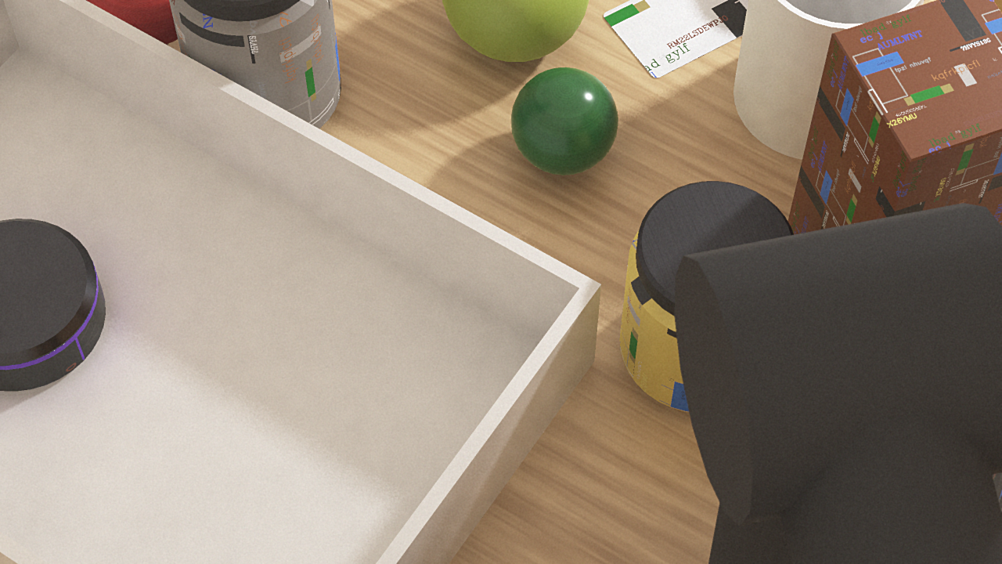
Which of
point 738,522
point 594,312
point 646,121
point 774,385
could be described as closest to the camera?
point 774,385

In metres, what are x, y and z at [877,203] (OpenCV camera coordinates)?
(0.168, -0.035, 0.861)

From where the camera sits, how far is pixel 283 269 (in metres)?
1.00

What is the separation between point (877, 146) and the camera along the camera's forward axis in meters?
0.84

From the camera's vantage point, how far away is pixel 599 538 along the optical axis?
93.0cm

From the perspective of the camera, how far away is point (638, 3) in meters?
1.10

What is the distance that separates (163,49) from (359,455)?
0.23 metres

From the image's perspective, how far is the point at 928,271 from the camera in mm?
433

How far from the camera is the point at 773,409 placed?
0.42 meters

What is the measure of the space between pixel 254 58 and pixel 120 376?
0.17 m

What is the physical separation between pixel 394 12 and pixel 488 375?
24.2 cm

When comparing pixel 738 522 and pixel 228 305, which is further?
pixel 228 305

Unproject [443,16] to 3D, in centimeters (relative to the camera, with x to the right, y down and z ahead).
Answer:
(-3.3, -15.0, 109.6)

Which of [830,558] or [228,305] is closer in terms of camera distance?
[830,558]

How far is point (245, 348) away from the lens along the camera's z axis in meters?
0.98

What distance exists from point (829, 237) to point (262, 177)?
0.62 metres

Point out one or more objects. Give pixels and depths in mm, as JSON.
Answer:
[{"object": "ball", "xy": [564, 121], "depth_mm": 994}]

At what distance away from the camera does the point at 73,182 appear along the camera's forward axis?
1.03 meters
